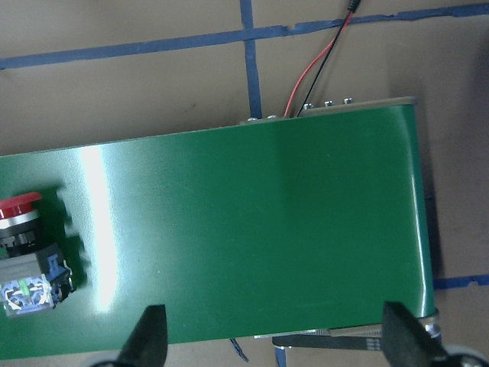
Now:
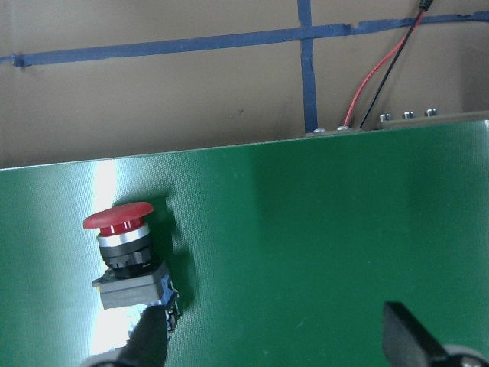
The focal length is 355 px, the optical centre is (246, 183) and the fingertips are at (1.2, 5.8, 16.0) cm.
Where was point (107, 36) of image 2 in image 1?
[71, 41]
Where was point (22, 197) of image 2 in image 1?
out of view
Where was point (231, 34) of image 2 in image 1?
[182, 37]
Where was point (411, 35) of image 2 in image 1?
[341, 34]
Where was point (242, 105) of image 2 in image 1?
[194, 100]
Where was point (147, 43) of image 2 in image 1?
[107, 46]
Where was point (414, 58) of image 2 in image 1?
[345, 54]
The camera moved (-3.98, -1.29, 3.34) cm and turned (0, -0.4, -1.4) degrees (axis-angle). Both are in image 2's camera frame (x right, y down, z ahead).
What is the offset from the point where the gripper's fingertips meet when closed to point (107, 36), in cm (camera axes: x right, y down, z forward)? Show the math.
In image 1: (71, 41)
Lens distortion: small
Without the rotation = (71, 41) rotated by (0, 0.4, 1.4) degrees = (78, 37)
Parallax in x = 78 - 107 = -29 px
Pixels from centre = 78 - 246 = -168 px
Depth = (focal length · move right - pixels from centre · move ahead) / parallax = (355 · (-3.98) - (-168) · 3.34) / (-29) = (-1412.9 - (-561.12)) / (-29) = -851.78 / (-29) = 29.4 cm
Right of the camera = (x - centre x) · depth / focal length = (107 - 246) · 29.4 / 355 = -11.5 cm
Down from the camera = (y - centre y) · depth / focal length = (36 - 183) · 29.4 / 355 = -12.2 cm
From the fingertips = (right, down, depth) - fingertips = (-11.5, -12.2, 29.4) - (1.2, 5.8, 16.0) = (-12.7, -18.0, 13.4) cm
If I closed now, would that point be between the fingertips? no
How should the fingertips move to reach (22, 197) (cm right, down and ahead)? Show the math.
In image 1: out of view, so can't triangulate
Depth ≈ 22.7 cm
Right of the camera = (x - centre x) · depth / focal length = (22 - 246) · 22.7 / 355 = -14.3 cm
Down from the camera = (y - centre y) · depth / focal length = (197 - 183) · 22.7 / 355 = 0.9 cm
From the fingertips = (right, down, depth) - fingertips = (-14.3, 0.9, 22.7) - (1.2, 5.8, 16.0) = (-15.5, -4.9, 6.7) cm
If I closed now, would that point be between the fingertips? no
